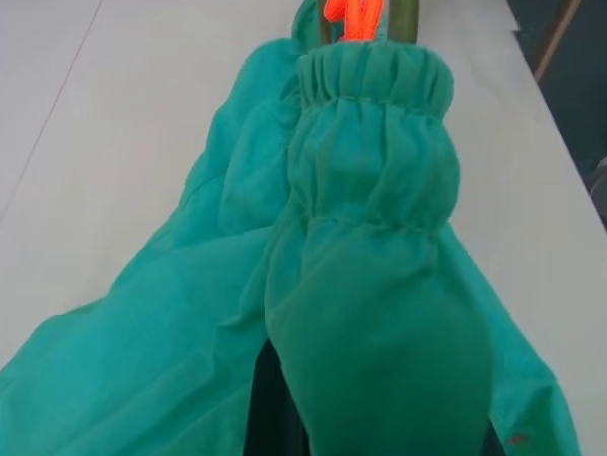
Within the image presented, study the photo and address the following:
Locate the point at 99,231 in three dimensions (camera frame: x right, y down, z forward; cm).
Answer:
(-13.1, 0.2, 25.8)

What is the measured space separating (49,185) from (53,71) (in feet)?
0.451

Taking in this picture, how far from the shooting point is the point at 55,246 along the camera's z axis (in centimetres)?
25.5

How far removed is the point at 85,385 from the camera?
161 millimetres

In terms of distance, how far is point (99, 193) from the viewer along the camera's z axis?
0.275 m

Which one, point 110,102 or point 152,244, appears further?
point 110,102

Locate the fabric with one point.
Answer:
[371,296]

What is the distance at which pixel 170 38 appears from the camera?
1.210 feet

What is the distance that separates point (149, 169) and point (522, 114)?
27.5 centimetres

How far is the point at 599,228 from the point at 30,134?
408 mm

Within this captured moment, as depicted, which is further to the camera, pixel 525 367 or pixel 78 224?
pixel 78 224

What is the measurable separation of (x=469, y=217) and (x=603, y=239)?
80 millimetres

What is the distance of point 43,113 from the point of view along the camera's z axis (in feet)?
1.073

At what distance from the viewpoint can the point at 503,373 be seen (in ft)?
0.519

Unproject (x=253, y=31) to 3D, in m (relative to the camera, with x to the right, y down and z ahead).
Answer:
(-0.046, -0.178, 0.366)

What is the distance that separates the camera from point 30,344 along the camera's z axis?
0.193 m

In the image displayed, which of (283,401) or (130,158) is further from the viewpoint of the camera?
(130,158)

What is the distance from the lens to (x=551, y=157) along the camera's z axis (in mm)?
272
